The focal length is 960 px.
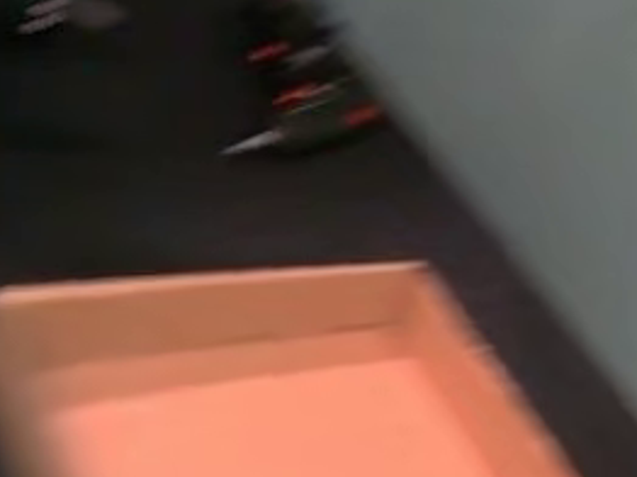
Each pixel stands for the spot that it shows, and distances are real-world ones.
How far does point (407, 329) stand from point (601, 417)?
12.2 cm

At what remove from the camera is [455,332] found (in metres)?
0.45

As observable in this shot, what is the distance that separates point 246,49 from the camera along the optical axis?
650 millimetres

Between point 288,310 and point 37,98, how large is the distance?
186mm

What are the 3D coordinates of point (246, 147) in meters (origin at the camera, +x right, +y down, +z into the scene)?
(-0.038, -0.049, 0.545)

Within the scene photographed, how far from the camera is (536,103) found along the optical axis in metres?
0.93

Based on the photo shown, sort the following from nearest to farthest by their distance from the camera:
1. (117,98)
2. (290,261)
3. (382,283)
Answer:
(382,283) → (290,261) → (117,98)

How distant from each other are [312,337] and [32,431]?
0.532 ft

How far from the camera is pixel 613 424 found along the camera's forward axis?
0.49 m

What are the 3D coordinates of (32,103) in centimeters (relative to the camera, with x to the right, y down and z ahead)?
(-14.4, -6.7, 51.9)

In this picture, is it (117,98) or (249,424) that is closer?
(249,424)

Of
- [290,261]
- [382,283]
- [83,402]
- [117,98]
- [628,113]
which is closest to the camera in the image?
[83,402]

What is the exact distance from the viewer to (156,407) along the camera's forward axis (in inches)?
15.42

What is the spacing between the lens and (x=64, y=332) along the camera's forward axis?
37.8cm

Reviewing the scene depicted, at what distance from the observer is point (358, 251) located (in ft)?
1.74

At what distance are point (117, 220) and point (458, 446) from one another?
19.5 centimetres

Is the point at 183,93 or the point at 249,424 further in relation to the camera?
the point at 183,93

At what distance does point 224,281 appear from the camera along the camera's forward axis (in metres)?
0.41

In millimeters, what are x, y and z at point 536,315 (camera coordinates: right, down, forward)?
(126, 44, 546)

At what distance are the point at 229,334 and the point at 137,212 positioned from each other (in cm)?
9.1

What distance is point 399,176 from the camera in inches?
23.87

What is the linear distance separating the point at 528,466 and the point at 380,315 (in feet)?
0.36

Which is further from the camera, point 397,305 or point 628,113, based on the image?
point 628,113
